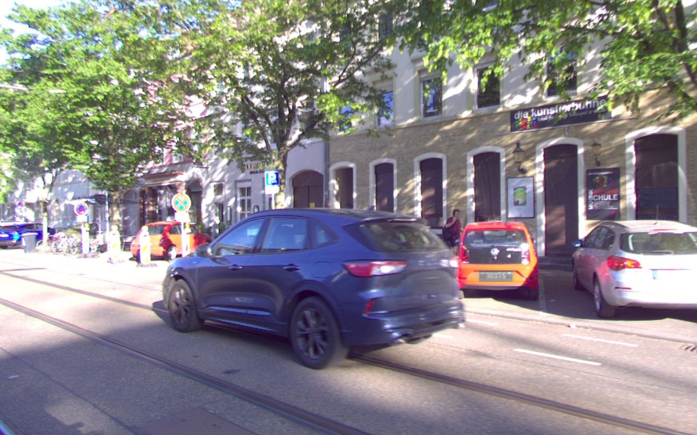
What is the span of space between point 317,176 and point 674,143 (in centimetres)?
1355

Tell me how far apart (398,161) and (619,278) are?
464 inches

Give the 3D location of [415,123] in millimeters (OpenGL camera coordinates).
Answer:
(2441, 3302, -17972)

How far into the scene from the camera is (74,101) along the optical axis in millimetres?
21206

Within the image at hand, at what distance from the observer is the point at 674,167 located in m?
12.4

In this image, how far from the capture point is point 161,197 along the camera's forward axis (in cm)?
3177

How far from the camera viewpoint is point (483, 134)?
1601cm

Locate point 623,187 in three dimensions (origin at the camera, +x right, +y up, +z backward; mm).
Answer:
(7389, 794, -13068)

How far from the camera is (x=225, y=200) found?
2658cm

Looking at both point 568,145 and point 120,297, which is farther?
point 568,145

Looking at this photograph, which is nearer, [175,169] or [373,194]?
[373,194]

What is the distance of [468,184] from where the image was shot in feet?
53.8

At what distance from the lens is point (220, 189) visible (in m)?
27.2

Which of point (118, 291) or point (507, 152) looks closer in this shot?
point (118, 291)

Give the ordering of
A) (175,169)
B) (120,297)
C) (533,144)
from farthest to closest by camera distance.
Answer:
1. (175,169)
2. (533,144)
3. (120,297)

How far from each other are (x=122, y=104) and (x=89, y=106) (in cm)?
332

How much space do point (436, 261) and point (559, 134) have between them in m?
11.6

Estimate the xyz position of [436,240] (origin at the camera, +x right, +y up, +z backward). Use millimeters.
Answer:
(815, -202, -4594)

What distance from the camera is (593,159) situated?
1359 cm

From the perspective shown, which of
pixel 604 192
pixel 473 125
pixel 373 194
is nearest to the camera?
pixel 604 192

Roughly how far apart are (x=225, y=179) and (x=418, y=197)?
12530mm

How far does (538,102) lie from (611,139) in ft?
7.99

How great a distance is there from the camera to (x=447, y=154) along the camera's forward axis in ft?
55.8
